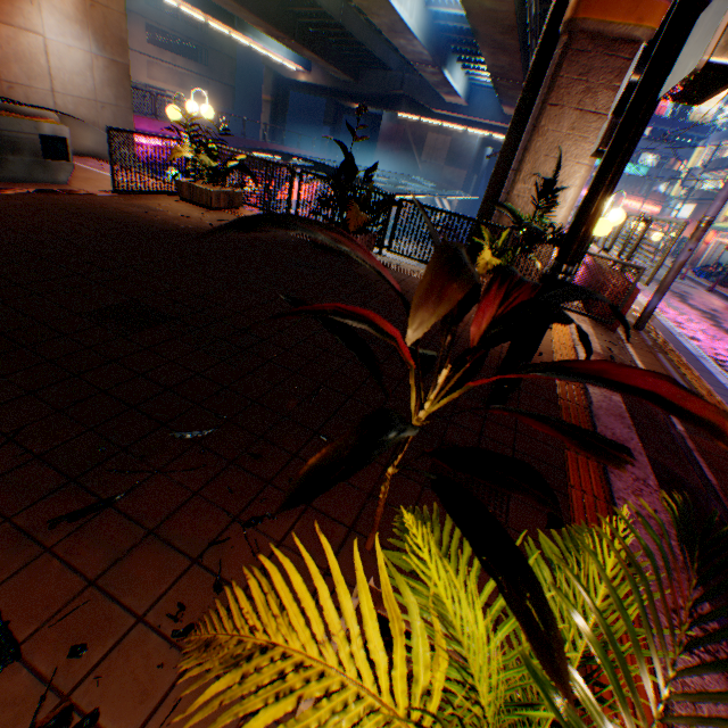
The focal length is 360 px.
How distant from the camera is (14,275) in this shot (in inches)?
148

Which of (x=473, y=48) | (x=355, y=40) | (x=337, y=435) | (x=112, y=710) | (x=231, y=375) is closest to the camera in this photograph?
(x=112, y=710)

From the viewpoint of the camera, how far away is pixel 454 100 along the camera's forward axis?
32.1 meters

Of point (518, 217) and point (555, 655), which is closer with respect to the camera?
point (555, 655)

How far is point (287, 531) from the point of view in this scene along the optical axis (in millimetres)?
2008

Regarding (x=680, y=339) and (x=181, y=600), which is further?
(x=680, y=339)

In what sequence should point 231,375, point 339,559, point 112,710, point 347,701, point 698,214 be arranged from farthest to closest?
point 698,214
point 231,375
point 339,559
point 112,710
point 347,701

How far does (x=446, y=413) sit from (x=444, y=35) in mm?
27367

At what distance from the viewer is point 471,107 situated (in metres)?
33.0

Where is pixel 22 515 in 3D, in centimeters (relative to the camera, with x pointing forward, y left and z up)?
(177, 166, -74)

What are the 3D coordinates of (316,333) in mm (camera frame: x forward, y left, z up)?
(4164, 540, 345)

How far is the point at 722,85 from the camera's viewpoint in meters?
1.31

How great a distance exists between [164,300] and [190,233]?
3012mm

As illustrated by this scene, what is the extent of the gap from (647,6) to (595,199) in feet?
20.3

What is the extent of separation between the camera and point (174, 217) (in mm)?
7105

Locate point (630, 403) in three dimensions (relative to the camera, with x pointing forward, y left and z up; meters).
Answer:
(4.43, -3.24, -0.48)

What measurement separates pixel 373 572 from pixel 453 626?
136 centimetres

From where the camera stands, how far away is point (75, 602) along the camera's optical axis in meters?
1.53

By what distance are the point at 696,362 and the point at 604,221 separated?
12.7 ft

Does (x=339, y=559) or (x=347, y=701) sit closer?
(x=347, y=701)

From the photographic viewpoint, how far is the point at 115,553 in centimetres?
172

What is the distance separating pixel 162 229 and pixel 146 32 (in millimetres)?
47292

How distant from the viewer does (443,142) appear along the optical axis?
43812 millimetres
